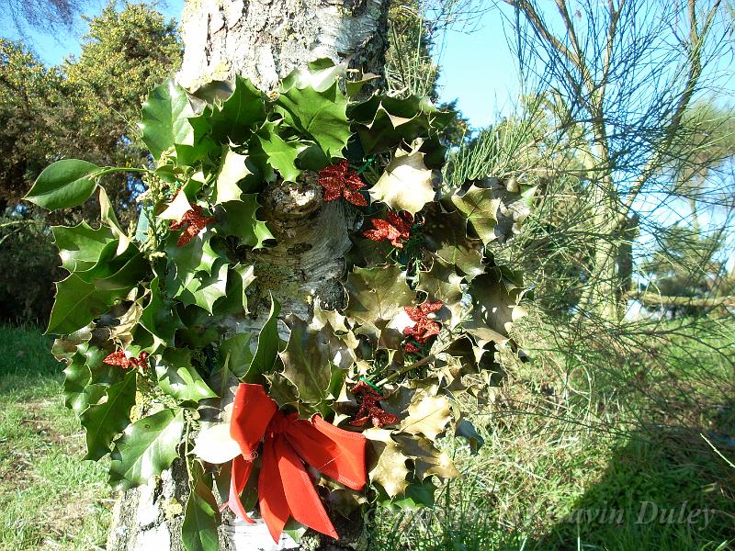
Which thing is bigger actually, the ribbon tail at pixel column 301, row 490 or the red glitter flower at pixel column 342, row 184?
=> ribbon tail
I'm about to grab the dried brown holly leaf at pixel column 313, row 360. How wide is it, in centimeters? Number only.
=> 4.9
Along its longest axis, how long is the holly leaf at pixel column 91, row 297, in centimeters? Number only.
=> 8.2
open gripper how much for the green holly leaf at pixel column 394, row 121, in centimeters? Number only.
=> 3.7
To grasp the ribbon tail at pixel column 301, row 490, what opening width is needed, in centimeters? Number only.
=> 2.1
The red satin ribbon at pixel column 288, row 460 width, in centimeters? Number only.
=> 8.8
